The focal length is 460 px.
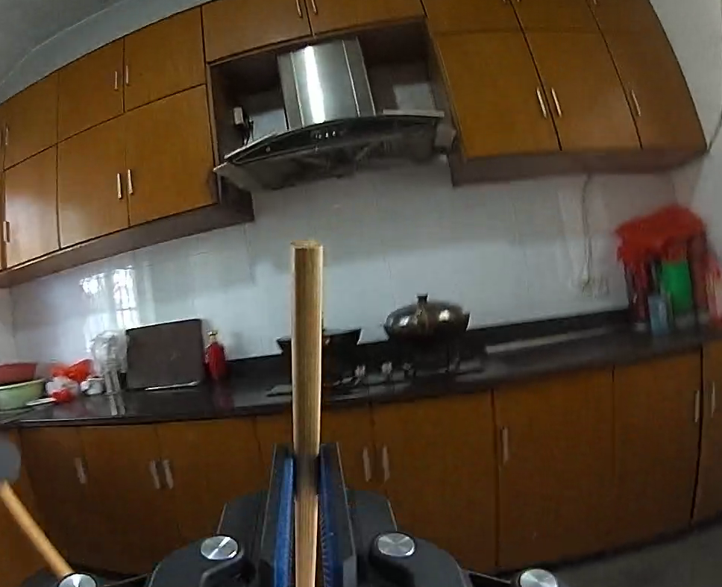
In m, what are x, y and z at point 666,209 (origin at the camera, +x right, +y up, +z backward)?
(1.385, 0.408, -1.726)

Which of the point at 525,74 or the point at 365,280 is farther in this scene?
the point at 365,280

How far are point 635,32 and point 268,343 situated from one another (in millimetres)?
2172

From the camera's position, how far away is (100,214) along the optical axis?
1.700 metres

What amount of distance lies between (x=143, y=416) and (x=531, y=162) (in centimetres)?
171.4

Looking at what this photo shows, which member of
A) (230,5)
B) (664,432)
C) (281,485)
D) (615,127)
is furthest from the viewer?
(230,5)

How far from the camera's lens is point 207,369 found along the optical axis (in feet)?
6.376

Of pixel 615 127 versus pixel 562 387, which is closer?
pixel 562 387

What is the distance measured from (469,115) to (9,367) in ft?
7.825

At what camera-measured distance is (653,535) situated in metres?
1.247

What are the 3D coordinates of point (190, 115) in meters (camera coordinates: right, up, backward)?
(-0.659, 0.729, -1.666)

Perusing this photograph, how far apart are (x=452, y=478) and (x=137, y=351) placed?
152.6 cm

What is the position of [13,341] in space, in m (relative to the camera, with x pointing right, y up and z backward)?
(-2.036, -0.233, -2.141)

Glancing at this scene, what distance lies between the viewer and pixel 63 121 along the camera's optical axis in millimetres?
1737

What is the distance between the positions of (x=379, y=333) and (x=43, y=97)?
2031 mm

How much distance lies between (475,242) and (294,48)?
43.27 inches

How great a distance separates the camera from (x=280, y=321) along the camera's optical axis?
6.503 feet

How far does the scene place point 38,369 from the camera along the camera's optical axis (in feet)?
6.744

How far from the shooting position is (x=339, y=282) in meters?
1.964

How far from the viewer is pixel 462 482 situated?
132.9 cm

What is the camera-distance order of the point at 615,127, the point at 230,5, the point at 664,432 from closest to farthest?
the point at 664,432 < the point at 615,127 < the point at 230,5

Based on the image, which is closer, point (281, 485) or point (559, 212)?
point (281, 485)

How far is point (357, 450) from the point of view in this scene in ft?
4.476
